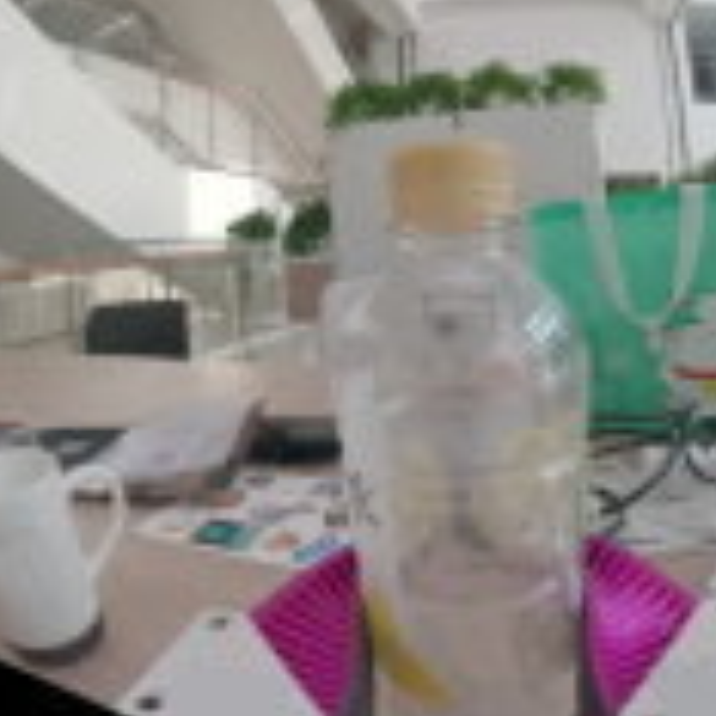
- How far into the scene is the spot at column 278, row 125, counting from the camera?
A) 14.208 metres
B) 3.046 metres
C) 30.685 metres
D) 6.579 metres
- D
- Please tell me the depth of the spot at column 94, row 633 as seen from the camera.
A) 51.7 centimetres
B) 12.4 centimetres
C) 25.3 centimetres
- C
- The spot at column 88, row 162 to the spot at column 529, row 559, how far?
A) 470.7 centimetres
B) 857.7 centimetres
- A
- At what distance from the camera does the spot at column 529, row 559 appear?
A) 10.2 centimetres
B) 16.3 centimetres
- A
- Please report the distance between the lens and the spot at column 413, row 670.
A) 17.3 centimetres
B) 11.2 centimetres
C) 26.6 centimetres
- B
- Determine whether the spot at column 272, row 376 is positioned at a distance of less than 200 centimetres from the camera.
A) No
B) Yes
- B
